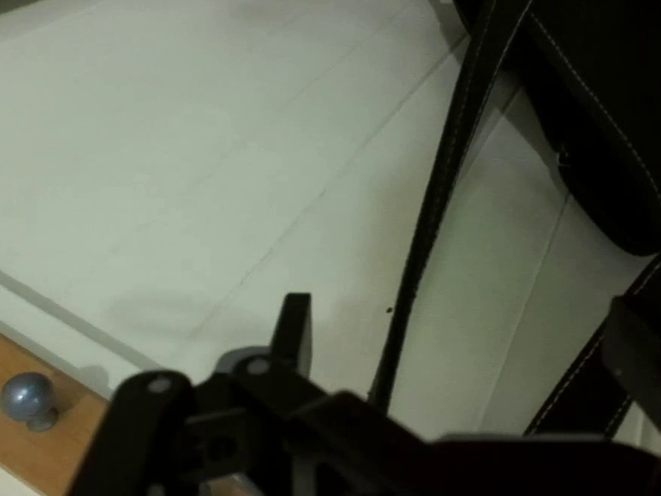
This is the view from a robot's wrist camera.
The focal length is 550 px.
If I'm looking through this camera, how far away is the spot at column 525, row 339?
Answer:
Roughly 34.7 centimetres.
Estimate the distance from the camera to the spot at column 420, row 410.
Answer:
Roughly 30.9 centimetres.
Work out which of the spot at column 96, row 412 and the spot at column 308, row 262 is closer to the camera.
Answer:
Looks like the spot at column 96, row 412.
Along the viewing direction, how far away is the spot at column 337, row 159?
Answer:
The spot at column 337, row 159 sits about 44.0 centimetres away.
